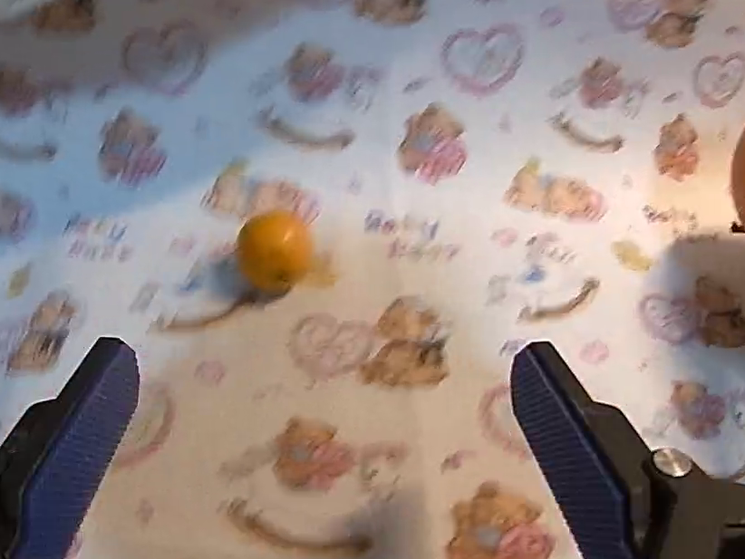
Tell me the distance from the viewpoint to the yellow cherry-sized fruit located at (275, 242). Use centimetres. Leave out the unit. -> 19.2
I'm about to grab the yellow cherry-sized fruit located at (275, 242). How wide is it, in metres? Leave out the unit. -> 0.027
